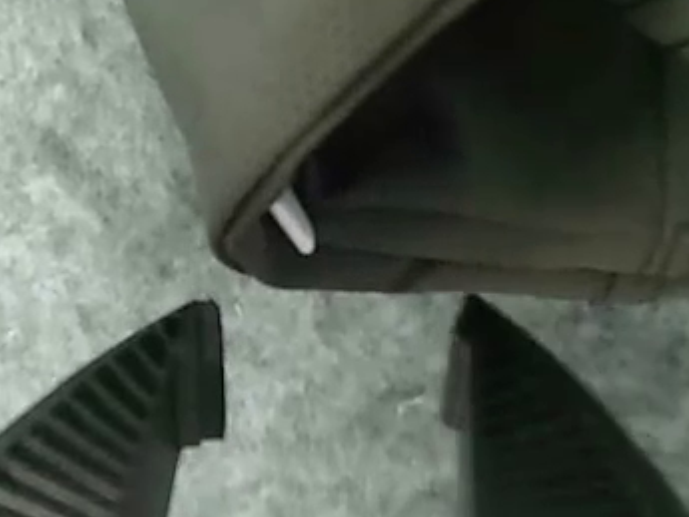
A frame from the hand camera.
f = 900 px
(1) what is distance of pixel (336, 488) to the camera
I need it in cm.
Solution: 14.8 cm
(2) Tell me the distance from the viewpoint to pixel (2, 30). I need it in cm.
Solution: 12.9 cm
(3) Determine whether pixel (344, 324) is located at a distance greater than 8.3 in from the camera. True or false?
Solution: False
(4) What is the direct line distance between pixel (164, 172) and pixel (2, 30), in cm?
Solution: 3.2 cm
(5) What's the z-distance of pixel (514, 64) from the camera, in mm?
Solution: 118 mm
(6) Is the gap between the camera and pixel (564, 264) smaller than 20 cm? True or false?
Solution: True
